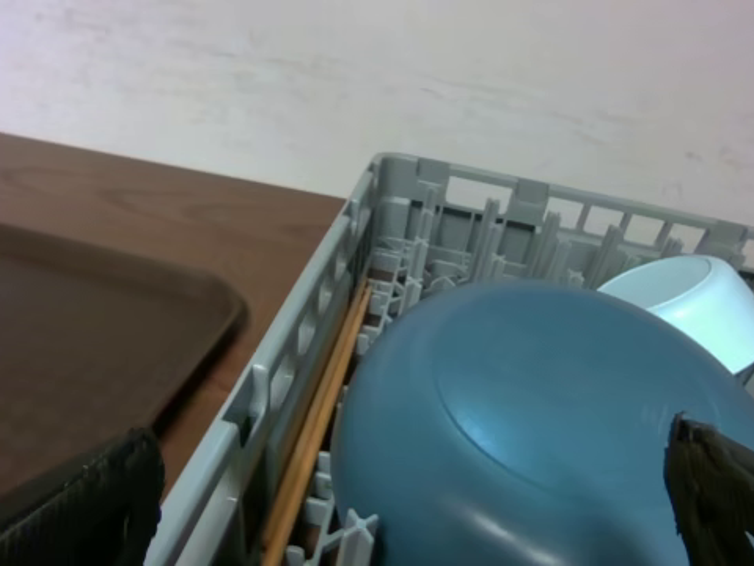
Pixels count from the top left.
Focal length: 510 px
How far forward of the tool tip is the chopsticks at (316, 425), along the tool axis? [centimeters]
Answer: 15.1 cm
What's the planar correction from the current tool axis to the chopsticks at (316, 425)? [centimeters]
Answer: left by 4.8 cm and down by 11.9 cm
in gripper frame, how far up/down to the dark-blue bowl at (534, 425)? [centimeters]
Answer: down by 5.4 cm
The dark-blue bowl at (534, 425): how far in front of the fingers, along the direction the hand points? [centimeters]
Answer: 7.6 cm
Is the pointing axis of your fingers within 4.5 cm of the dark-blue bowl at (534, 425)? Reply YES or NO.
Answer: NO
